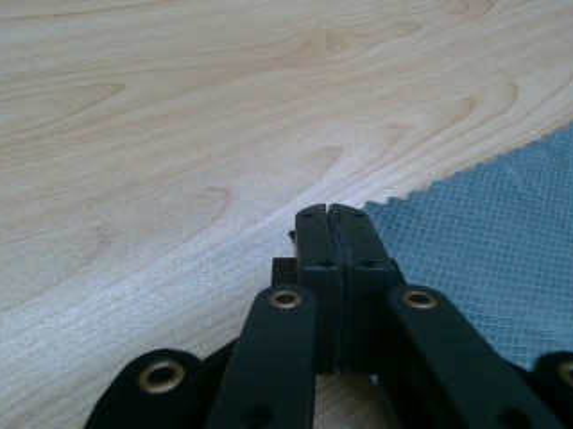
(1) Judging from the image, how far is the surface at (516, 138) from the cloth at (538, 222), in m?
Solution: 0.048 m
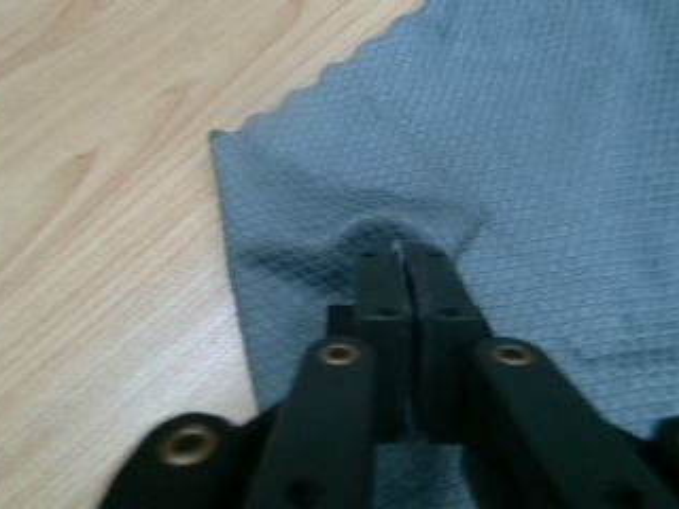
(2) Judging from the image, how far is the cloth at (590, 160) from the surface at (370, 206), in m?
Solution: 0.063 m
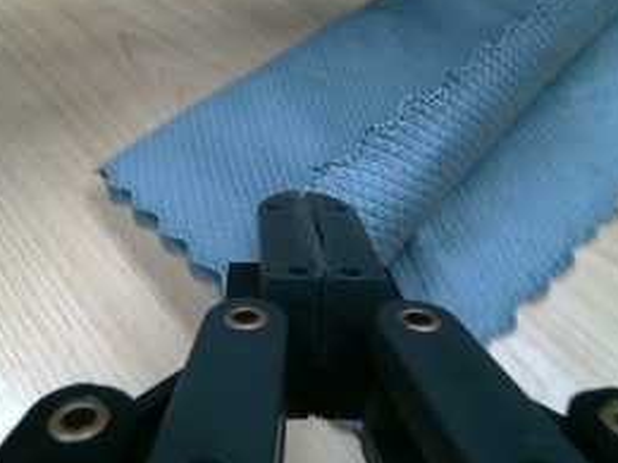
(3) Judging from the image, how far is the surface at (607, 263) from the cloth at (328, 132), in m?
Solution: 0.092 m
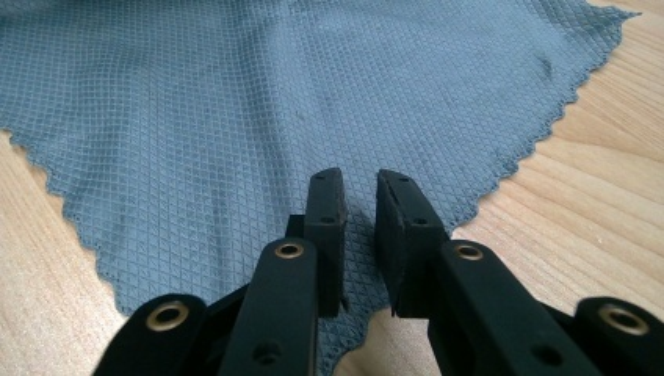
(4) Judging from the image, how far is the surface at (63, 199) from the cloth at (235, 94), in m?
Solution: 0.071 m
